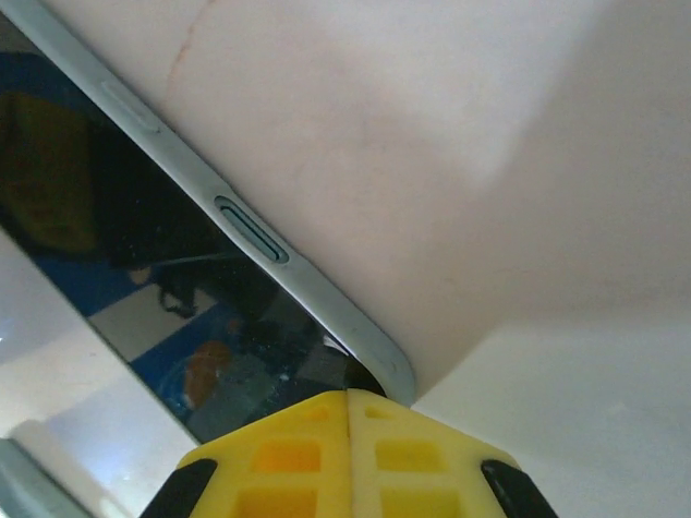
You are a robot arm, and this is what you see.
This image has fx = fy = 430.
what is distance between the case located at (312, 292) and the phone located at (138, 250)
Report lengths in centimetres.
I get 5.8 cm.

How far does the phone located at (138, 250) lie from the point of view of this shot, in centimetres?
Looks like 12.0 cm.

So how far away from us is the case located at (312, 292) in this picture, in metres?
0.093 m or so.

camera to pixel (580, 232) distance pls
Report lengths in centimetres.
Depth: 6.9 cm.

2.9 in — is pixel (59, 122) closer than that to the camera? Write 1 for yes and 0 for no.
0

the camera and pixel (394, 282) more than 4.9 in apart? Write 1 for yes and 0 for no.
0

